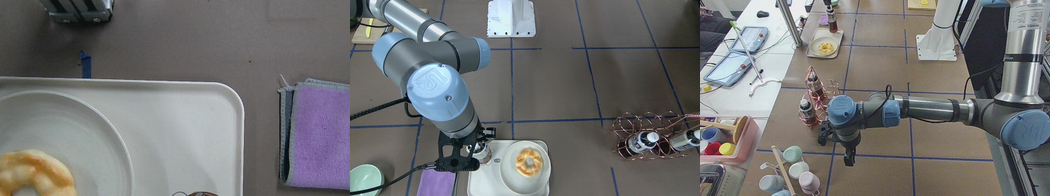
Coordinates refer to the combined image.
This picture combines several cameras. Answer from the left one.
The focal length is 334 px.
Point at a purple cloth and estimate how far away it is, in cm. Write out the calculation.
Position in the image: (342, 135)
Edges: (337, 189), (345, 85)
Apparent span = √((345 - 337)² + (189 - 85)²) = 104 px
True span ≈ 11.6 cm
Distance from the camera = focal length × true span / apparent span = 334 × 11.6 / 104 = 37.3 cm
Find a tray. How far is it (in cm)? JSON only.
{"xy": [179, 135], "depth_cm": 37.6}
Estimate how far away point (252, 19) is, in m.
0.381
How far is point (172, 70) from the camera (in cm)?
37.8
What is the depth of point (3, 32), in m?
0.375
